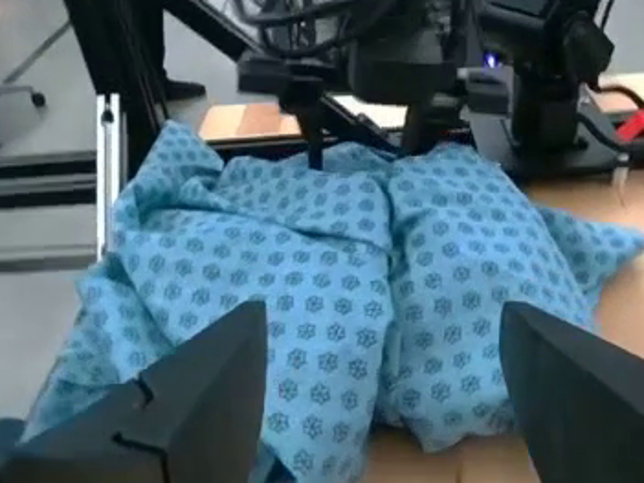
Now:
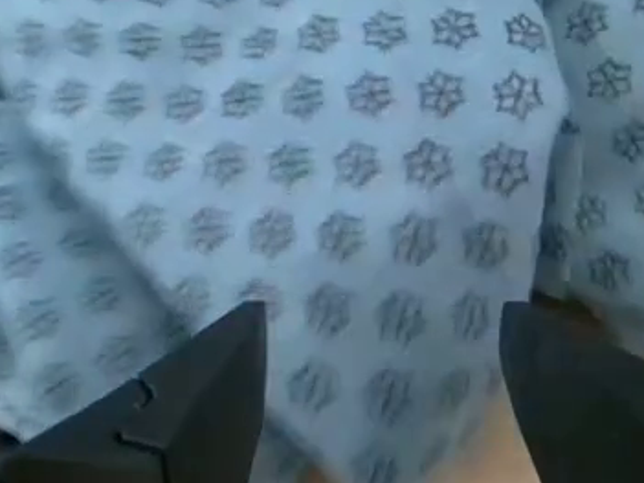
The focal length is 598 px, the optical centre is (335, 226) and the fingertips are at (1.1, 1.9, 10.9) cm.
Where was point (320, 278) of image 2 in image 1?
[285, 375]
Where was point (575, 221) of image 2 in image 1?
[398, 373]
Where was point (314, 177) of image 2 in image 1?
[287, 334]
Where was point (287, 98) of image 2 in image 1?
[277, 302]
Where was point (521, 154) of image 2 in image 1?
[373, 332]
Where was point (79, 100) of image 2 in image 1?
[177, 294]
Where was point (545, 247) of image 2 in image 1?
[383, 382]
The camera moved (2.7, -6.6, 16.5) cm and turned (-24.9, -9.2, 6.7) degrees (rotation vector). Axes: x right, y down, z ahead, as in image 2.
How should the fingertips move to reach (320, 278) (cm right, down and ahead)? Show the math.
Same point in image 1: (285, 375)
Lens distortion: small
Corrected for the turn = (285, 375) rotated by (24.9, 9.2, -6.7) degrees = (385, 110)
Disparity in y = 110 - 278 = -168 px
Pixels from centre = 110 - 226 = -116 px
Depth = (focal length · move down - pixels from centre · move ahead) / disparity = (598 · (-6.6) - (-116) · 16.5) / (-168) = (-3946.8 - (-1914)) / (-168) = -2032.8 / (-168) = 12.1 cm
Right of the camera = (x - centre x) · depth / focal length = (320 - 335) · 12.1 / 598 = -0.3 cm
Down from the camera = (y - centre y) · depth / focal length = (278 - 226) · 12.1 / 598 = 1.1 cm
Offset = (right, down, depth) - fingertips = (-0.3, 1.1, 12.1) - (1.1, 1.9, 10.9) = (-1.4, -0.8, 1.2) cm
Is that point where the fingertips would close? maybe
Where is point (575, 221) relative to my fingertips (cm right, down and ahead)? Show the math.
Same point in image 1: (398, 373)
Lens distortion: small
Corrected for the turn = (398, 373) rotated by (24.9, 9.2, -6.7) degrees = (500, 95)
Disparity in y = 95 - 221 = -126 px
Pixels from centre = 95 - 226 = -131 px
Depth = (focal length · move down - pixels from centre · move ahead) / disparity = (598 · (-6.6) - (-131) · 16.5) / (-126) = (-3946.8 - (-2161.5)) / (-126) = -1785.3 / (-126) = 14.2 cm
Right of the camera = (x - centre x) · depth / focal length = (575 - 335) · 14.2 / 598 = 5.7 cm
Down from the camera = (y - centre y) · depth / focal length = (221 - 226) · 14.2 / 598 = -0.1 cm
Offset = (right, down, depth) - fingertips = (5.7, -0.1, 14.2) - (1.1, 1.9, 10.9) = (4.6, -2.0, 3.3) cm
Is that point where the fingertips would close? no
